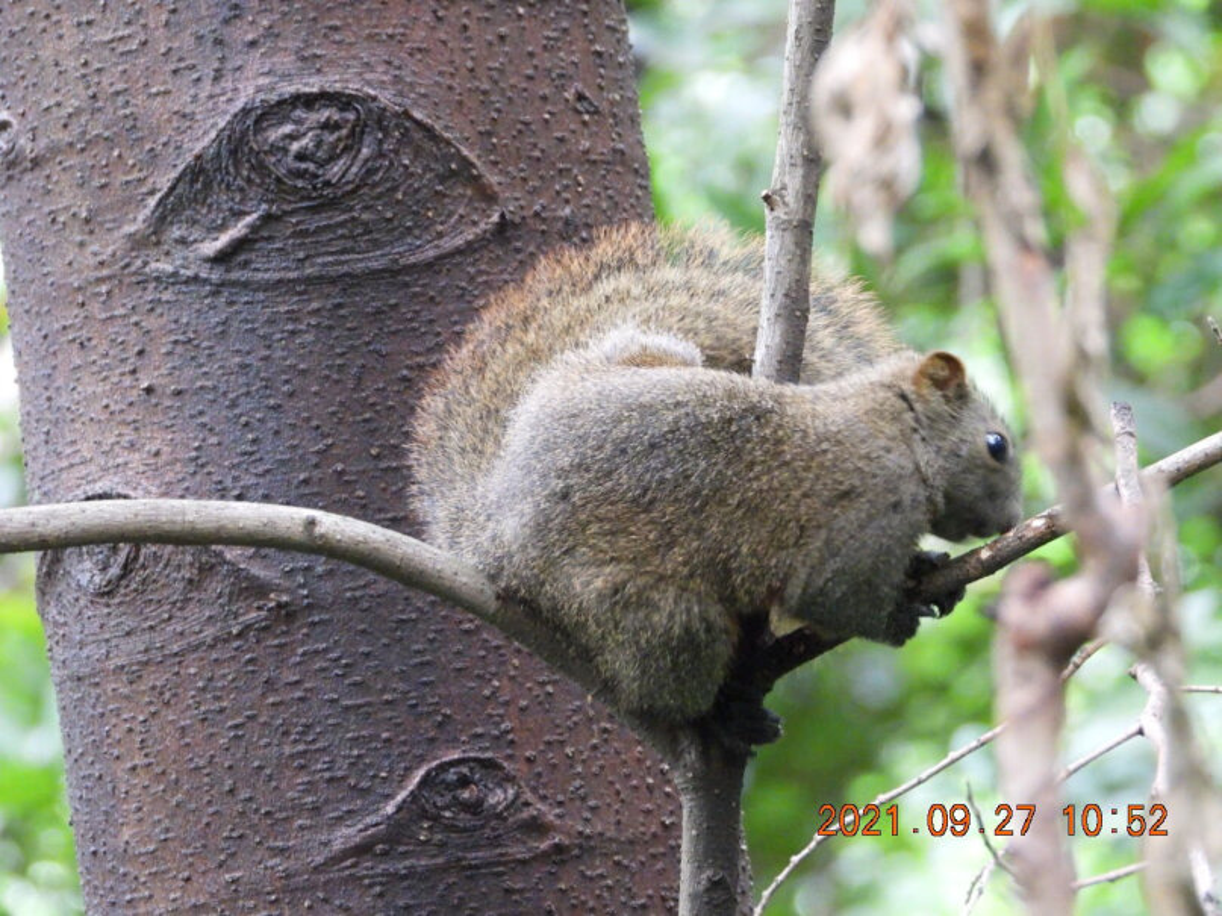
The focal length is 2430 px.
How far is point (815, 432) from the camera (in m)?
0.71
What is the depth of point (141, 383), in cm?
72.8
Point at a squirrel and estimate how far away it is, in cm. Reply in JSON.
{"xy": [698, 461], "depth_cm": 69.9}
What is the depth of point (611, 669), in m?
0.69
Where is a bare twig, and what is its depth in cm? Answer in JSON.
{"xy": [919, 777], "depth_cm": 65.3}
